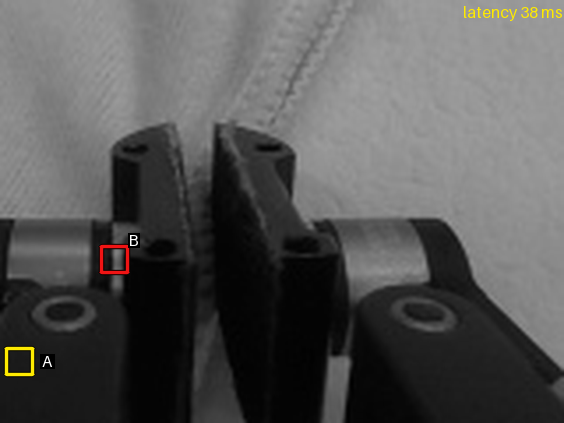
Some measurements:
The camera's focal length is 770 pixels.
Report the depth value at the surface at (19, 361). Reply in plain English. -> Roughly 60 millimetres.
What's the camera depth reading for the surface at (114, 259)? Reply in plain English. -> The depth is 78 millimetres.
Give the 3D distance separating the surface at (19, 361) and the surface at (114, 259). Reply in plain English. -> Roughly 20 millimetres.
